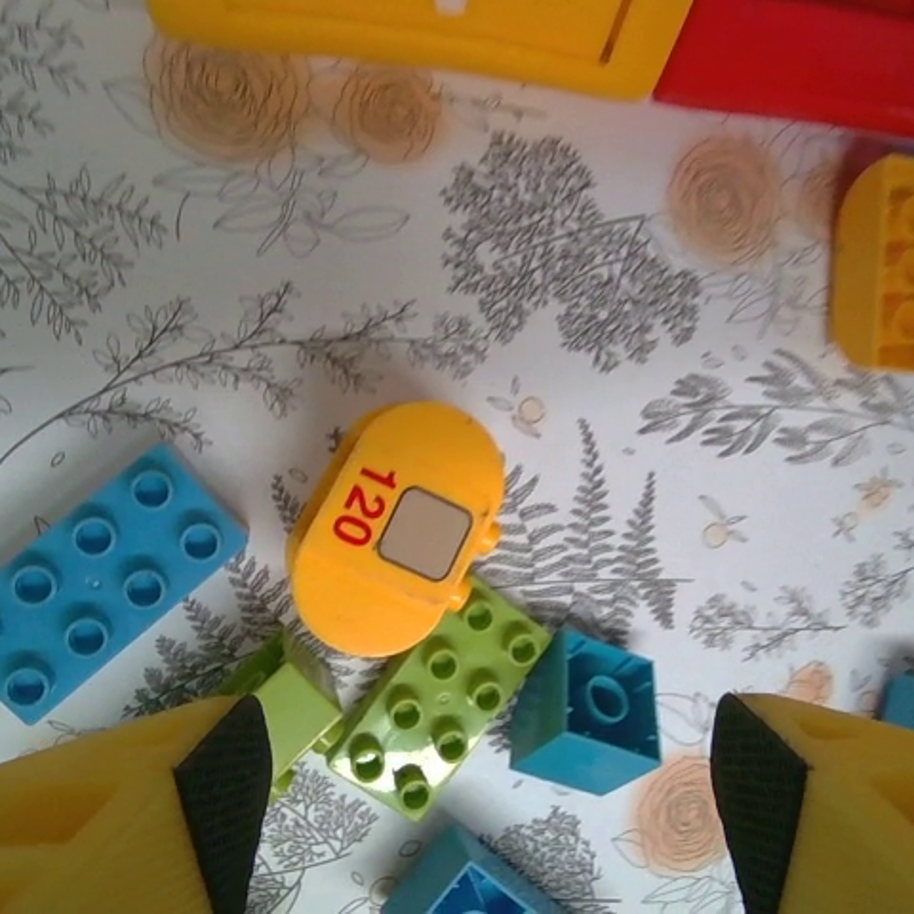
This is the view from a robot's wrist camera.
<question>Is the glossy blue studded brick at (457, 876) within 1.8 in of the gripper's line of approach?</question>
<answer>No.</answer>
<question>The blue studded plastic brick at (35, 633) within 2 in of the fingers' ends?</question>
<answer>No.</answer>
<question>Robot self-check: advance 0.9 in in gripper direction; still short of the glossy blue studded brick at (457, 876)?</question>
<answer>Yes.</answer>
